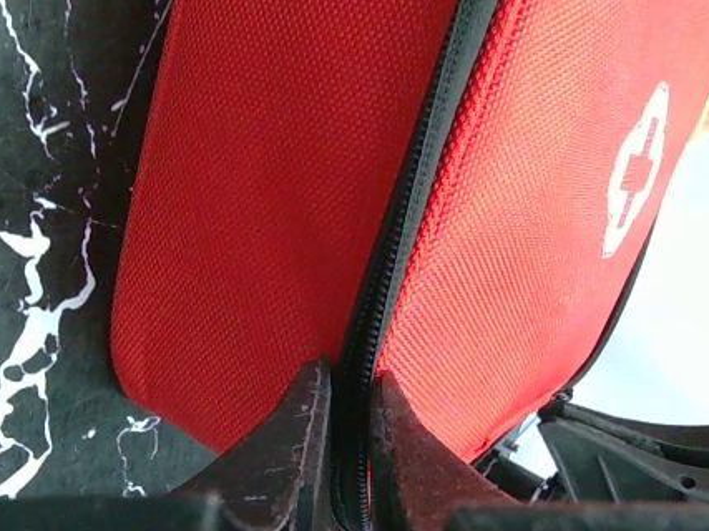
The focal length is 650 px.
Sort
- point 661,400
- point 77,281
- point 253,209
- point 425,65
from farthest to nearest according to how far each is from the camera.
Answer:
point 661,400, point 77,281, point 253,209, point 425,65

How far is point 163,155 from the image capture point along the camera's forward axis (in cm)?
16.3

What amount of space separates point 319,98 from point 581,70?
2.49 inches

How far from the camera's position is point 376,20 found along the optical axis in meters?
0.13

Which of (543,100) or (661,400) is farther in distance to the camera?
(661,400)

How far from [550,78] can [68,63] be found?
0.11m

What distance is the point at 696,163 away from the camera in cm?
74.3

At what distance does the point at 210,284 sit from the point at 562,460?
266mm

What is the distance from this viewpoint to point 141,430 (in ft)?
0.71

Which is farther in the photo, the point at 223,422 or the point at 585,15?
the point at 223,422

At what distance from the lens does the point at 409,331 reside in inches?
5.55

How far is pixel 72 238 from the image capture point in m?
0.17

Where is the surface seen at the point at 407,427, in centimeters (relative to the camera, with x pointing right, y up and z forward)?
(0.8, -2.6, 10.2)

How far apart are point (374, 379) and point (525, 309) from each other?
0.237 ft

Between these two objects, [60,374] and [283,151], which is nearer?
[283,151]

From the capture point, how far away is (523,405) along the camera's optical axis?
237 millimetres

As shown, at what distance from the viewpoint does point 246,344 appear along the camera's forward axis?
16.1 cm

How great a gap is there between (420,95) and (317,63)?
0.077ft

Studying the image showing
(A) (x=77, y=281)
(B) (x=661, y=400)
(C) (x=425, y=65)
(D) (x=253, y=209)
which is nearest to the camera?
(C) (x=425, y=65)

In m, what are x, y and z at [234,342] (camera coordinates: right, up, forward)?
(-0.030, -0.019, 0.163)

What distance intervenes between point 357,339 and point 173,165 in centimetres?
6.6

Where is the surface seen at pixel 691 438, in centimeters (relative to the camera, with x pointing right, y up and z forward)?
(19.0, -9.8, 35.9)

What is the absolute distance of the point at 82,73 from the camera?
156mm
